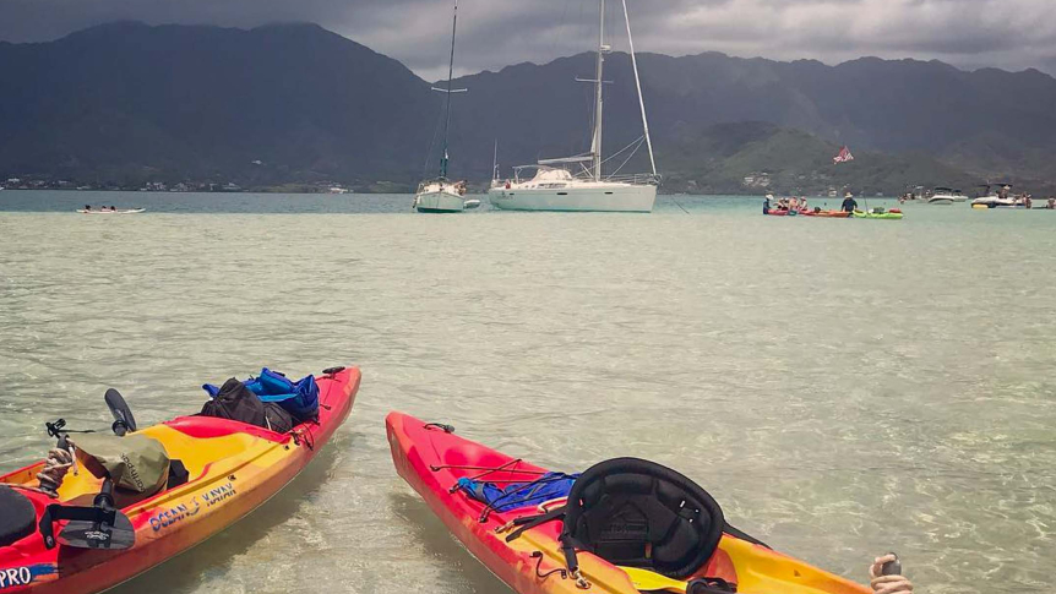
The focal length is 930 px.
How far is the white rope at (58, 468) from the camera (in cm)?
627.7
